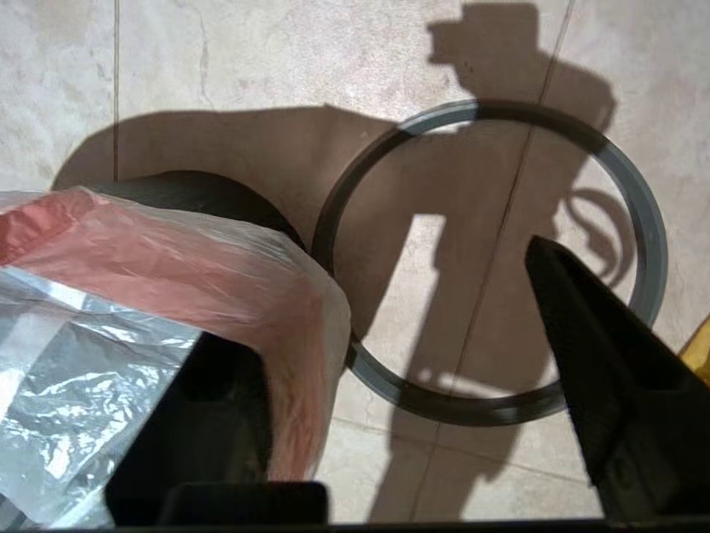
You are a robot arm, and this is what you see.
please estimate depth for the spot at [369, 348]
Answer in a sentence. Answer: In camera coordinates, the spot at [369, 348] has a depth of 41.1 centimeters.
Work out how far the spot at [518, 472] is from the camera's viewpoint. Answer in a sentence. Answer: In camera coordinates, the spot at [518, 472] has a depth of 42.8 centimeters.
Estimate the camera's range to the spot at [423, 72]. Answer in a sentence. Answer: The spot at [423, 72] is at a depth of 32.5 centimeters.
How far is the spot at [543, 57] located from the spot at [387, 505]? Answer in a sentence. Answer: The straight-line distance between the spot at [543, 57] and the spot at [387, 505] is 41.4 centimeters.
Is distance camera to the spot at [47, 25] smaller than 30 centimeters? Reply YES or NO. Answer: NO
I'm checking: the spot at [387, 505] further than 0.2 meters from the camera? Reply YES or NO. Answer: YES
